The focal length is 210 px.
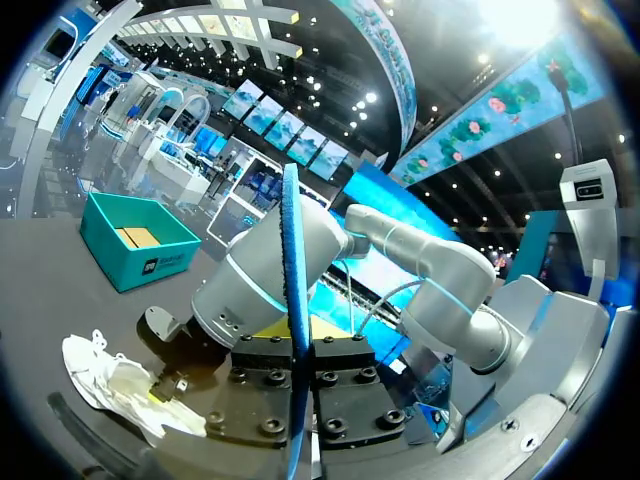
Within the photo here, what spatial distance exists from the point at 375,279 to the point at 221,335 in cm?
224.7

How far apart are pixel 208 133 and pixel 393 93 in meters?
5.52

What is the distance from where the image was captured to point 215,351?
0.646 feet

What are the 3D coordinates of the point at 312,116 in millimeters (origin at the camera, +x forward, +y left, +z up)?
(6256, 4, 4107)

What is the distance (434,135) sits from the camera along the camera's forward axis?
3704 mm

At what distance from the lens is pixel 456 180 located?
4.73 meters

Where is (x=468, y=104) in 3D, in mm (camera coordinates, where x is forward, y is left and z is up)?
(2411, -2783, 2405)

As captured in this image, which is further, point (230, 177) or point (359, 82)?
point (230, 177)

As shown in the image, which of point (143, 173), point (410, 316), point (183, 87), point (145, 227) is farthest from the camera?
point (183, 87)

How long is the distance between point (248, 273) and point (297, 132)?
7259mm

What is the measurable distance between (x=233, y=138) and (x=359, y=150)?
4215mm

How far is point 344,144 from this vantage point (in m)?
6.44

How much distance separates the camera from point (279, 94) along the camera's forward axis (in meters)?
5.90

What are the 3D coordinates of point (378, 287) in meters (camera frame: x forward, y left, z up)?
(2.258, -0.739, -0.542)

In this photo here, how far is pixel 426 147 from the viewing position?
4221mm

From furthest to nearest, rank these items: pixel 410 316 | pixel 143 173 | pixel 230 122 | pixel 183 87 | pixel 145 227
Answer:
pixel 230 122 → pixel 183 87 → pixel 143 173 → pixel 145 227 → pixel 410 316

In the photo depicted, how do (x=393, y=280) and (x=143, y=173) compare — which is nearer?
(x=393, y=280)

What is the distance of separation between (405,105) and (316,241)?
4.82m

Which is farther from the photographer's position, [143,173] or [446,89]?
[143,173]

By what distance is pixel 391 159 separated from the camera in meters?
5.61

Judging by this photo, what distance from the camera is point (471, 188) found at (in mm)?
4468

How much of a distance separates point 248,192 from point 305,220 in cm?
667.3

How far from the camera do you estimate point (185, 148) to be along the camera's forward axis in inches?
171.27
